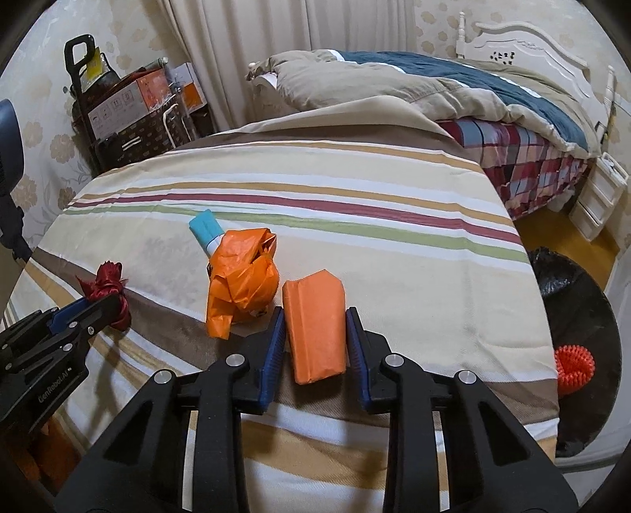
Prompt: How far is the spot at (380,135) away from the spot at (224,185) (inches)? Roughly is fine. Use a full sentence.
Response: Between the spot at (380,135) and the spot at (224,185), the distance is 7 inches.

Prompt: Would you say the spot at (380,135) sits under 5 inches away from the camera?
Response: No.

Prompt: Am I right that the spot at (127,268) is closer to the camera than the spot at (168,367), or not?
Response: No.

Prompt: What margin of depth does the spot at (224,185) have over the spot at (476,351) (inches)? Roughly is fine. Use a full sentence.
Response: From the camera, the spot at (224,185) is more distant than the spot at (476,351) by 5 inches.

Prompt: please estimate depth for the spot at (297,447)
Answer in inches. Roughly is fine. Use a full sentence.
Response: The range from the camera to the spot at (297,447) is 4 inches.

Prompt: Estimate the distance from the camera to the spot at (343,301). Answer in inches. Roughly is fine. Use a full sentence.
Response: From where the picture was taken, the spot at (343,301) is about 5 inches away.

